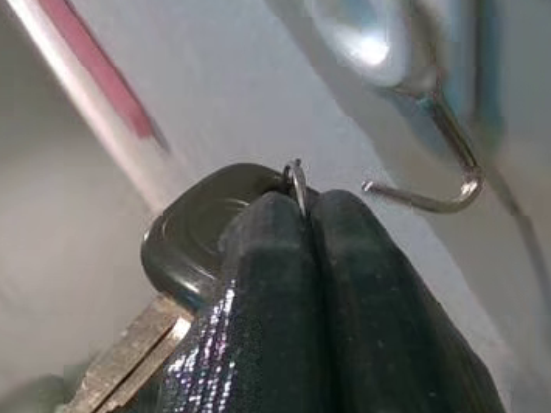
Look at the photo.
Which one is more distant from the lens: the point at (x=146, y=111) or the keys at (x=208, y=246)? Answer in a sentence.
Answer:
The point at (x=146, y=111), it's more distant.
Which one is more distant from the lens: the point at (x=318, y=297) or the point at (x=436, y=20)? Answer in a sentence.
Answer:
The point at (x=436, y=20), it's more distant.
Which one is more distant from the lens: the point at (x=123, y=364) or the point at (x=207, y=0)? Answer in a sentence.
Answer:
The point at (x=207, y=0), it's more distant.
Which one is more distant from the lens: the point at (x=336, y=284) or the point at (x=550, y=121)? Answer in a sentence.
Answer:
The point at (x=550, y=121), it's more distant.
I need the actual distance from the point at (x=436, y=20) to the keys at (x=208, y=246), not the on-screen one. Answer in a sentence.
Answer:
They're about 5.3 centimetres apart.
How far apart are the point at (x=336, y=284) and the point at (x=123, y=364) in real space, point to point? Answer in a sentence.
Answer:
They're about 5.1 centimetres apart.
